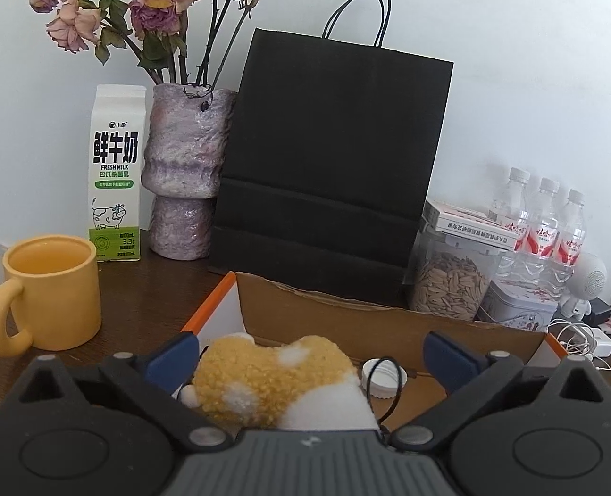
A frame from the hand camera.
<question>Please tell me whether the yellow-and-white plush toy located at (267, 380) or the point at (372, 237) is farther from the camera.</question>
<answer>point at (372, 237)</answer>
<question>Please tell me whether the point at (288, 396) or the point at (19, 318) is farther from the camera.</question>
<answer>point at (19, 318)</answer>
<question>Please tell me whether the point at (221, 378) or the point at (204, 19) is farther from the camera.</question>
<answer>point at (204, 19)</answer>
